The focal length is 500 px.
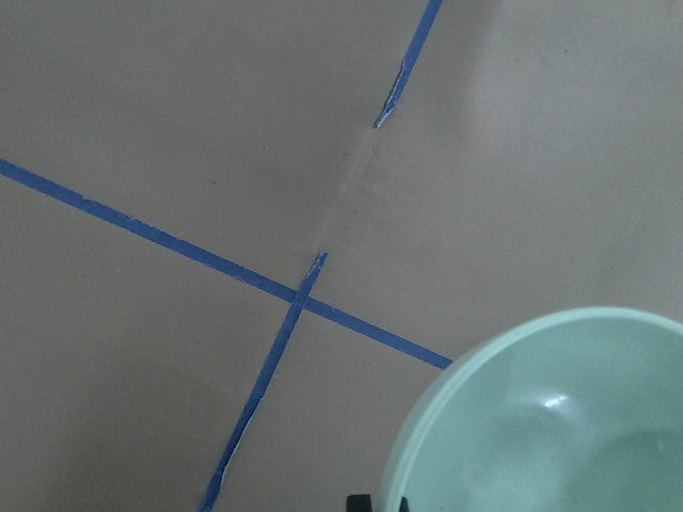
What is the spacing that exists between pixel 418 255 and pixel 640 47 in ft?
0.923

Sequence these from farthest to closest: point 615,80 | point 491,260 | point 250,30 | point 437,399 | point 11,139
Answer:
point 615,80 → point 491,260 → point 250,30 → point 11,139 → point 437,399

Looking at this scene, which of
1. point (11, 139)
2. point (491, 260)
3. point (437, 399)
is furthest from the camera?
point (491, 260)

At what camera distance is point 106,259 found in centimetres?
34.6

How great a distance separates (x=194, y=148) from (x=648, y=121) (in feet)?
1.278

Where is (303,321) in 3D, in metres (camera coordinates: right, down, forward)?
(-0.029, 0.047, 0.373)

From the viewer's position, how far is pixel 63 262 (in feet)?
1.117

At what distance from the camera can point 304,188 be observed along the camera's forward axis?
1.232ft

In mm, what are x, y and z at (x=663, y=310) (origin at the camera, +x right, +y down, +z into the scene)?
(284, 46, 437)

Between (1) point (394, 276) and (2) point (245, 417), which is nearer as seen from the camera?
(2) point (245, 417)

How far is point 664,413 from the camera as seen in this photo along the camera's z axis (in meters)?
0.189

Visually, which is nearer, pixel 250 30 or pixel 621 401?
pixel 621 401

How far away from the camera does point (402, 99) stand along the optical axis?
0.393 meters

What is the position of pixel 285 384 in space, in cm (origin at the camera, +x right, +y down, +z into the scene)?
(-4.2, 9.3, 36.9)

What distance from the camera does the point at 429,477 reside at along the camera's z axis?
0.623ft

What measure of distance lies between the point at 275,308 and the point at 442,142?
0.187 metres

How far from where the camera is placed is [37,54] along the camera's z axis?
1.117 ft

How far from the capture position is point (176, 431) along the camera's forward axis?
35.2 cm

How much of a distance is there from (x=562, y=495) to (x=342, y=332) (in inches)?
8.15

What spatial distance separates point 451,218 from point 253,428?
222 mm

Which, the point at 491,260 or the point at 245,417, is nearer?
the point at 245,417

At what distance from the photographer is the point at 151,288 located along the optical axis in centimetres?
35.2

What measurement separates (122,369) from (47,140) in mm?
167
